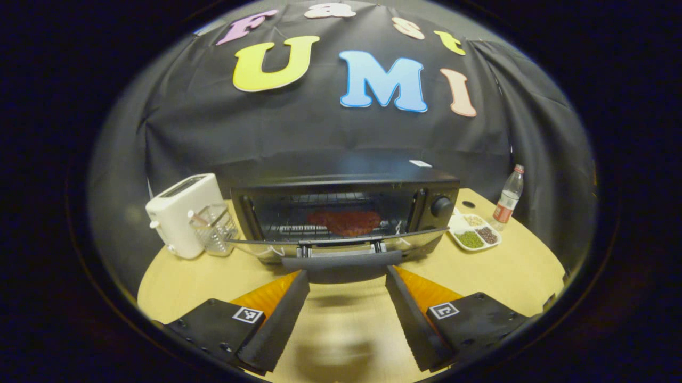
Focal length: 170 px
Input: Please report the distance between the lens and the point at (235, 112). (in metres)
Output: 0.495 m
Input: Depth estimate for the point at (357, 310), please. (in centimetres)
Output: 20.8 cm
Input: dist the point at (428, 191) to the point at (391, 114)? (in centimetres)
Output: 50.1 cm
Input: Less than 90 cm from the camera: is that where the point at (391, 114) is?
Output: Yep
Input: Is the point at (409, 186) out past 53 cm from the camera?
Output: Nope
